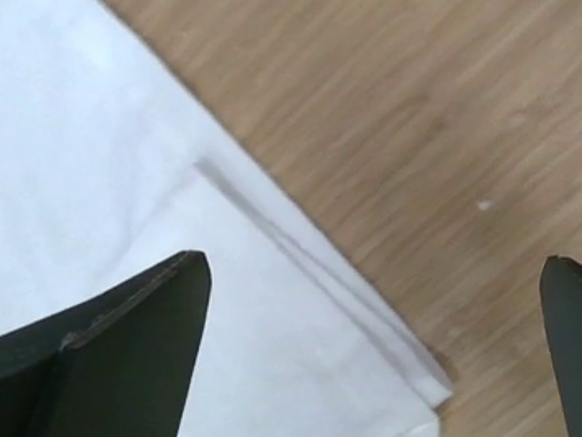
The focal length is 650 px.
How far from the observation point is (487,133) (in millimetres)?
235

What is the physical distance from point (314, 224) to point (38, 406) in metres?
0.187

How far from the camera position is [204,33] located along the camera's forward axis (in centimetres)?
28.2

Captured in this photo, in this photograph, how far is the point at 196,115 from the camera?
285 mm

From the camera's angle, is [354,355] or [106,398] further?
[354,355]

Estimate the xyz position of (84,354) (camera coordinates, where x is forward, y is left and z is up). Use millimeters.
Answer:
(95, 28, -19)

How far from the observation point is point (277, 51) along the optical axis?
0.883 feet

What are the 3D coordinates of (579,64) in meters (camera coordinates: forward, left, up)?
(0.221, -0.105, 0.056)

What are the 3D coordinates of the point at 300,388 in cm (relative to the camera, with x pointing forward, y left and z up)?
(27.2, -0.4, -7.0)

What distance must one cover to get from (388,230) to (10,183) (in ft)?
0.620

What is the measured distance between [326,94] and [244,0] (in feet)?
0.182

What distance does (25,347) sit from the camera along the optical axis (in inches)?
3.75

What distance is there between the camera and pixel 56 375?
0.088 meters

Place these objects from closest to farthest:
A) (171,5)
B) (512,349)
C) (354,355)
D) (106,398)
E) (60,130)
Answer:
(106,398), (512,349), (354,355), (171,5), (60,130)

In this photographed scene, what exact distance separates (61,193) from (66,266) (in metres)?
0.035

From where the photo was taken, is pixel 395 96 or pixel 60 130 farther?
pixel 60 130

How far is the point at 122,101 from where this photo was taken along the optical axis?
300 millimetres

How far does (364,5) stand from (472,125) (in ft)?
0.215

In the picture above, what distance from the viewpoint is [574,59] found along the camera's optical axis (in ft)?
0.725

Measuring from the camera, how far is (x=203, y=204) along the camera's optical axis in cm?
28.6

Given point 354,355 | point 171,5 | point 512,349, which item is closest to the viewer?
point 512,349

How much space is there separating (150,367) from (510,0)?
0.187 m

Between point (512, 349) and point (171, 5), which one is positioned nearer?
point (512, 349)
